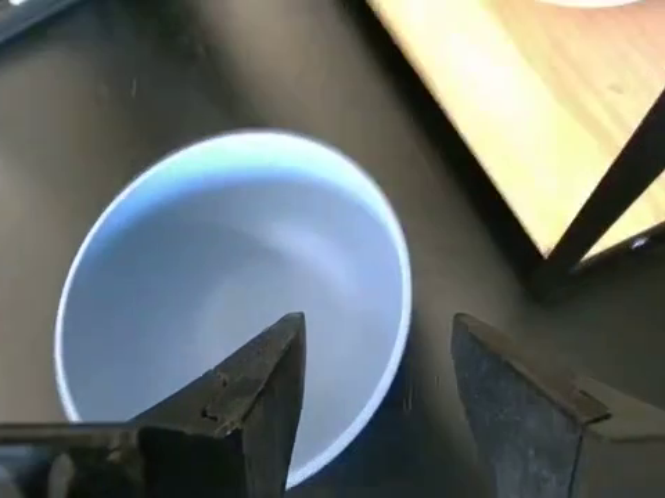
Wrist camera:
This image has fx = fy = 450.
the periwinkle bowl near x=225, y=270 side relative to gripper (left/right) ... Left.
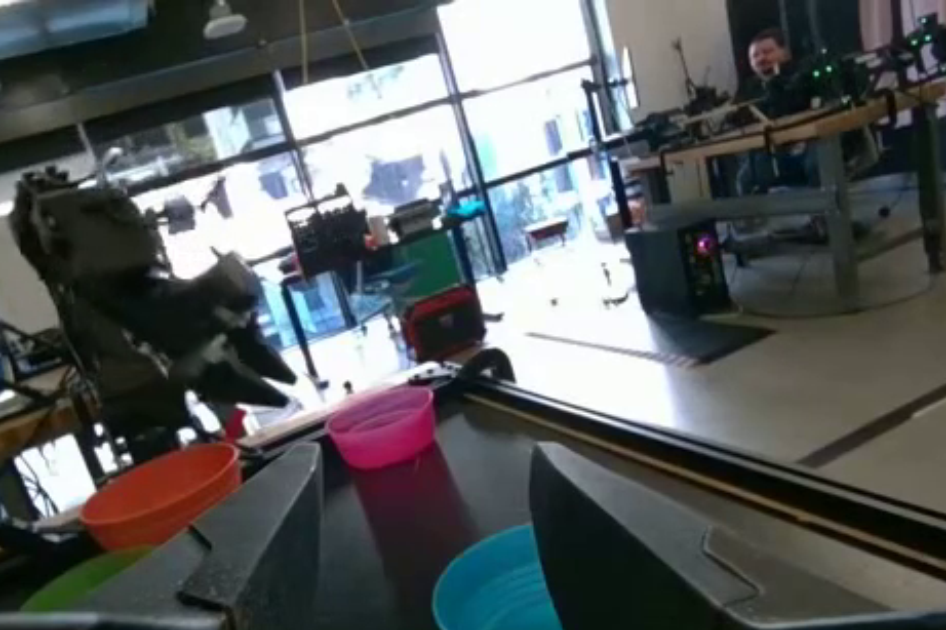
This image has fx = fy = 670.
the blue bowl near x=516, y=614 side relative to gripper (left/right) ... Right.
